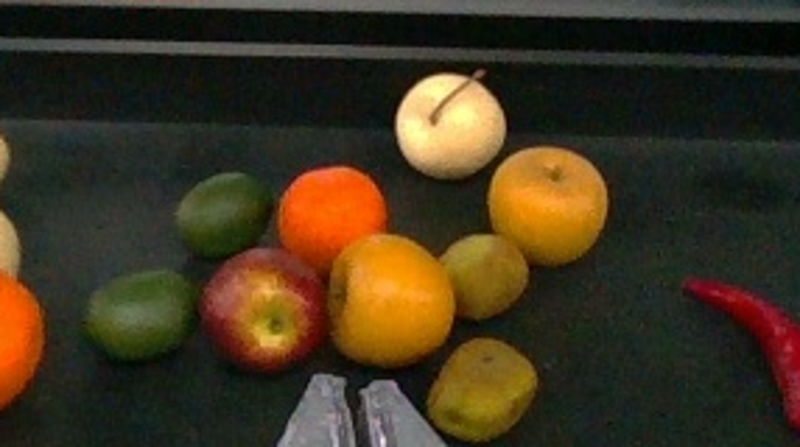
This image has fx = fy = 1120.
The estimated width of the red apple @ column 264, row 303 is 8 cm.
The distance from the camera to the red apple @ column 264, row 303 is 71 cm.
From the lens, the red chilli @ column 798, row 367 is about 68 cm away.
